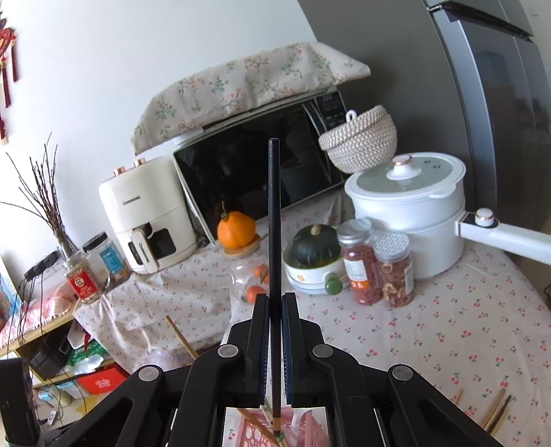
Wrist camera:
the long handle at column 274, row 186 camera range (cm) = 11.4
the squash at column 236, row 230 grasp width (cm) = 8.0
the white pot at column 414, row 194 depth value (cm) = 33.3
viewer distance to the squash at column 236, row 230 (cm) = 49.6
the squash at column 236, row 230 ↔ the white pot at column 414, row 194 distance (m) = 0.329
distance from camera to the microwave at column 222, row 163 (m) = 0.574
